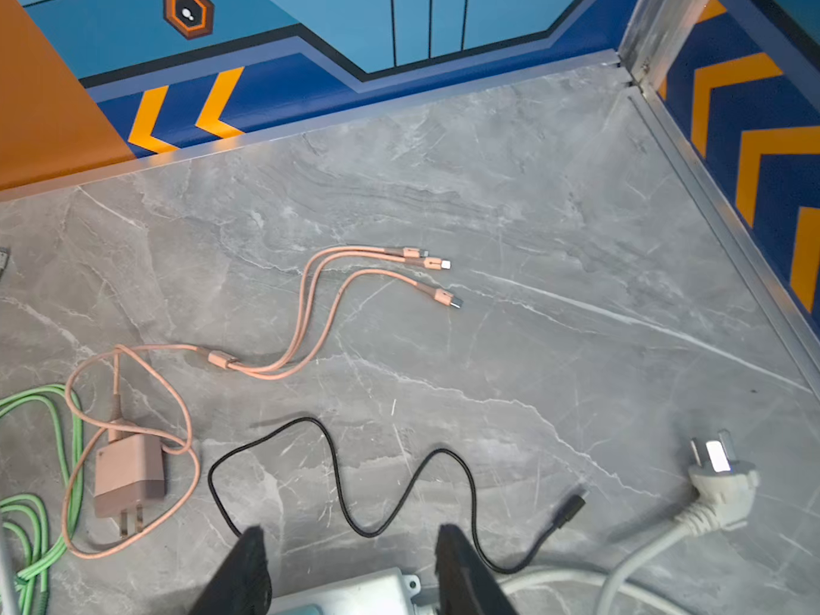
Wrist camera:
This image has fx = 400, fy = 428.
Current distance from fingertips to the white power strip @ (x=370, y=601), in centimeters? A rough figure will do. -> 17cm.
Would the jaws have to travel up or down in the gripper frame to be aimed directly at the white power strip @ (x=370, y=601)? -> Down.
